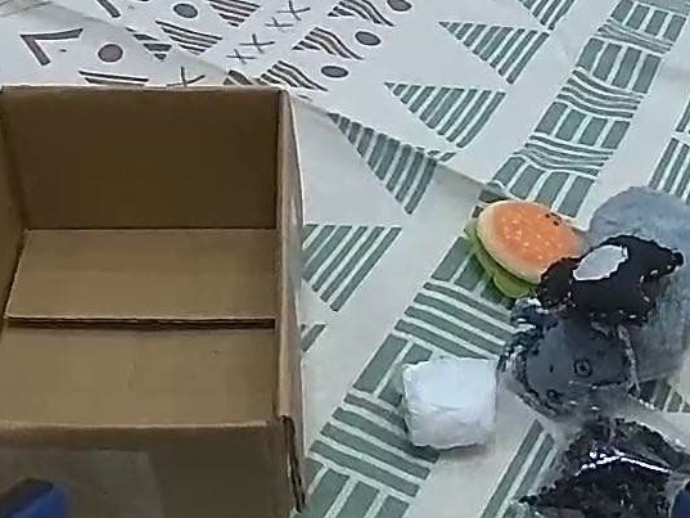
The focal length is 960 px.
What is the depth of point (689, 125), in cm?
60.1
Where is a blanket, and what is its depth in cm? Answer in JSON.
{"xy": [512, 22], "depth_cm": 66.1}
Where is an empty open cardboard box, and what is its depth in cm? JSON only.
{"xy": [107, 305], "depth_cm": 46.2}
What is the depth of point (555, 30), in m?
0.660
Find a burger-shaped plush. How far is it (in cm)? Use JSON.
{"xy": [523, 239], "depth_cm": 47.7}
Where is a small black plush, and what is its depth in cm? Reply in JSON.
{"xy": [608, 279], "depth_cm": 39.6}
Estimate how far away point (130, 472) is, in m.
0.329
